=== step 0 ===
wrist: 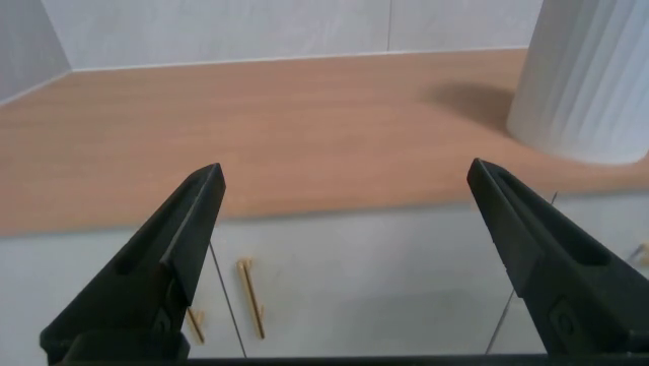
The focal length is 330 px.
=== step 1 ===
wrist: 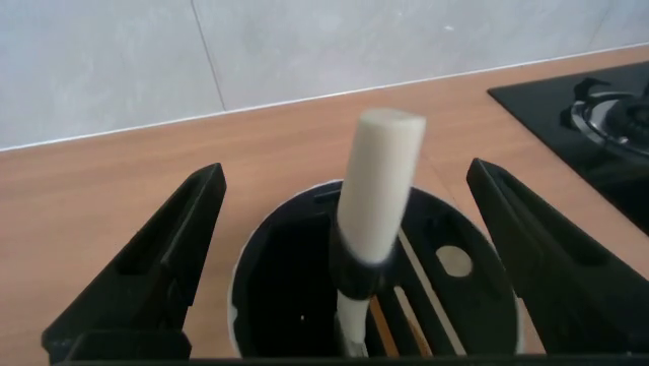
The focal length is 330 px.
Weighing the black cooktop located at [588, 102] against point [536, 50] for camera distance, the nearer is the black cooktop located at [588, 102].
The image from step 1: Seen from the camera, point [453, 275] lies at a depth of 160 millimetres.
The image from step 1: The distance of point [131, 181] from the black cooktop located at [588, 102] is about 786 millimetres.
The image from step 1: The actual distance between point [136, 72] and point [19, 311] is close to 383 millimetres.
